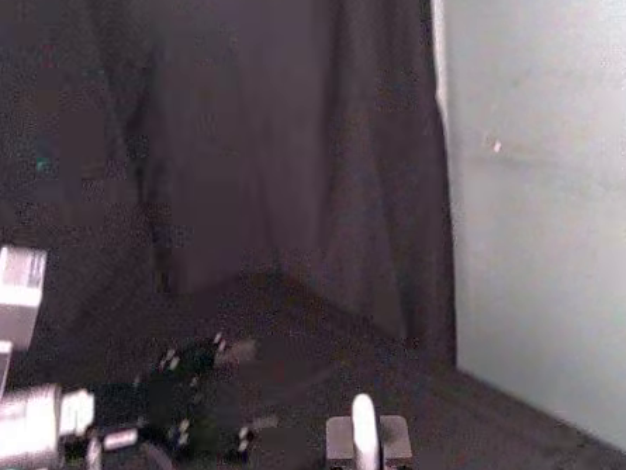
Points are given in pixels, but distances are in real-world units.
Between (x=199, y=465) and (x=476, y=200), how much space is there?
609 mm

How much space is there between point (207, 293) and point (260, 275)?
9.7 centimetres

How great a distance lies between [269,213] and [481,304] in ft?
1.321

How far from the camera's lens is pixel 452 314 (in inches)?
39.44

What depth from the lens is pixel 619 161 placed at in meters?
0.701

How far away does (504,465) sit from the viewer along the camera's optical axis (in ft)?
1.555

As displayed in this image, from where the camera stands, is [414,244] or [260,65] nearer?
[260,65]

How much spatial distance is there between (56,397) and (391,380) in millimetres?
343

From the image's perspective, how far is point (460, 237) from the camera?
37.85 inches

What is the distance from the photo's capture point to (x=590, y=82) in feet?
2.305

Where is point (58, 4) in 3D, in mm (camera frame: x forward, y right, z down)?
(703, -324, -293)

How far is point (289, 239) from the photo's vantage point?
0.953 meters

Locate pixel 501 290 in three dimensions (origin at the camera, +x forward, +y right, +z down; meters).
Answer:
(0.920, 0.316, 0.093)

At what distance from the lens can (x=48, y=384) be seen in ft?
2.275

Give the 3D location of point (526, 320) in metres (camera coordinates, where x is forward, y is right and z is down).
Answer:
(0.893, 0.348, 0.139)

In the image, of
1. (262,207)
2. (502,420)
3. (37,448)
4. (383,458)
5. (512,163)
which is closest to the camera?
(383,458)

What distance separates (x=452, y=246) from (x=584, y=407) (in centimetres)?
32.5

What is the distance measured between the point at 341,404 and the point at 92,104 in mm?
514

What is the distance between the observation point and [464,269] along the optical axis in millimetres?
976

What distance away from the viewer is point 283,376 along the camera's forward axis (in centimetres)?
64.1

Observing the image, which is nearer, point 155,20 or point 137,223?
point 155,20

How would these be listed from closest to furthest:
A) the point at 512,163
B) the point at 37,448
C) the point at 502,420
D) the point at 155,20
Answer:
1. the point at 37,448
2. the point at 502,420
3. the point at 155,20
4. the point at 512,163

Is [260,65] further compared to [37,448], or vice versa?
[260,65]
